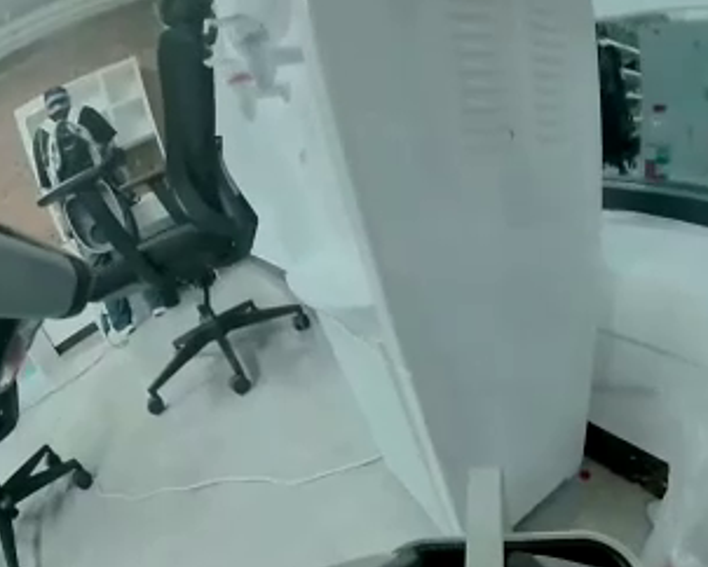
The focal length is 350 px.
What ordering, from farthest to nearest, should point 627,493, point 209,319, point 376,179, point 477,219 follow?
point 209,319 > point 627,493 > point 477,219 > point 376,179

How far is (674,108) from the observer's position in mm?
611

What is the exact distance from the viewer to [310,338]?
1.36 m

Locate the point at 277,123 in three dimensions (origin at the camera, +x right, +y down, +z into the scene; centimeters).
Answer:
(-8.6, -17.4, 40.1)

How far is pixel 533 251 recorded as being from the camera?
31.4 cm

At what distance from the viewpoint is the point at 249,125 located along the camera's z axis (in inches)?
15.82

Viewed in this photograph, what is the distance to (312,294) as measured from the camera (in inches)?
14.27

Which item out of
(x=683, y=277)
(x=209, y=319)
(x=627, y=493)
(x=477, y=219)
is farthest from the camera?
(x=209, y=319)

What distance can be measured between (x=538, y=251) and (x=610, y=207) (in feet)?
1.51

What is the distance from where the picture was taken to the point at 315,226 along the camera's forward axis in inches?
17.92

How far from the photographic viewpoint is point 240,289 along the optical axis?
7.354 ft

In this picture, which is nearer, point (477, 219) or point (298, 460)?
point (477, 219)

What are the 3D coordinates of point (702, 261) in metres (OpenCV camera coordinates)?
(0.470, -0.065, 0.350)

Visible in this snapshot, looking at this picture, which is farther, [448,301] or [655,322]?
[655,322]

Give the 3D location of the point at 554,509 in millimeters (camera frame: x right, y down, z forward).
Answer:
(329, 382, 451)

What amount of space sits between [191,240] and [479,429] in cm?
106.5

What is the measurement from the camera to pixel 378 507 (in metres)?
0.60

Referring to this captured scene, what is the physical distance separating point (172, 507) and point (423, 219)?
0.95m

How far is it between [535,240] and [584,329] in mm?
172

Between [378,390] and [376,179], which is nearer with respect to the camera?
[376,179]

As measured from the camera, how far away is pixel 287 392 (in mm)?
1083

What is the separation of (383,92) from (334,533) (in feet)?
2.27

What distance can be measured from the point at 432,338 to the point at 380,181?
0.13 meters
